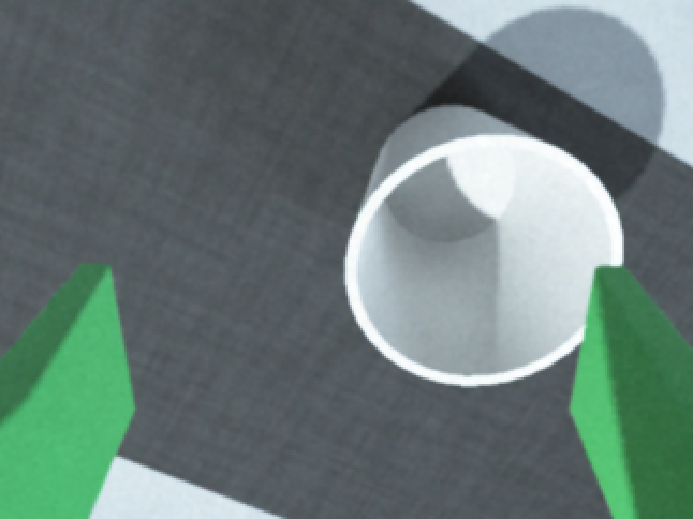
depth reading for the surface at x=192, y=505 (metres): 0.377
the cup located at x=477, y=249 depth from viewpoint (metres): 0.302
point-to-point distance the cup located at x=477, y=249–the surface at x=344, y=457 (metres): 0.129
